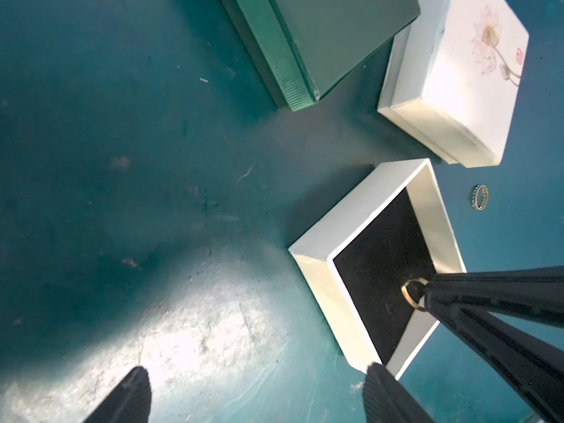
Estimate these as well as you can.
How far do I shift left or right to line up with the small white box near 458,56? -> right by 11.1 centimeters
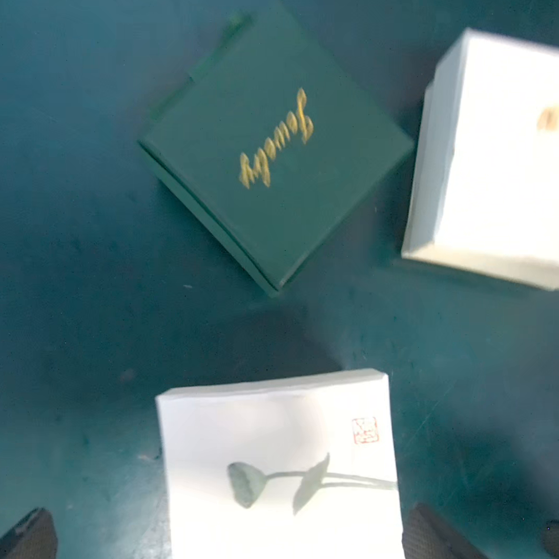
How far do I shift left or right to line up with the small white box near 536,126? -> right by 13.2 centimeters
